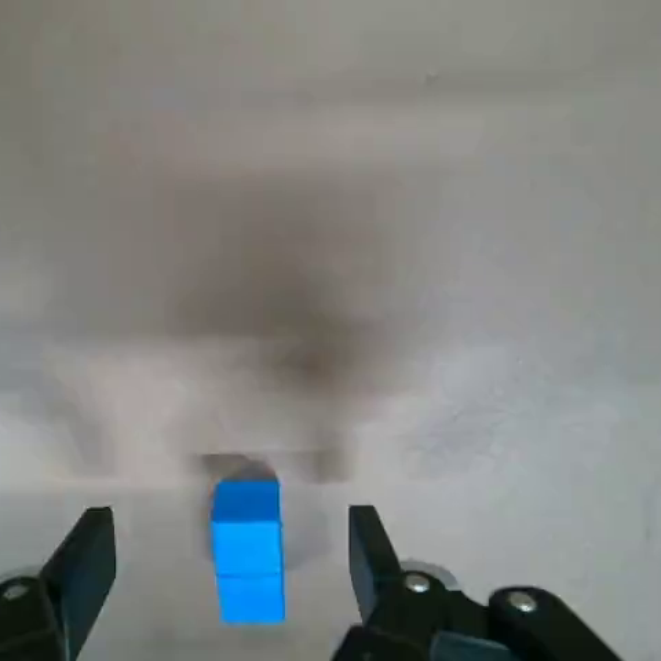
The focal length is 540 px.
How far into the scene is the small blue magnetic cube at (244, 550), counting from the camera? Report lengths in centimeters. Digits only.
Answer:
14.8
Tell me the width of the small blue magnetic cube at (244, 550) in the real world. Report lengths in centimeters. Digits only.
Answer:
1.9
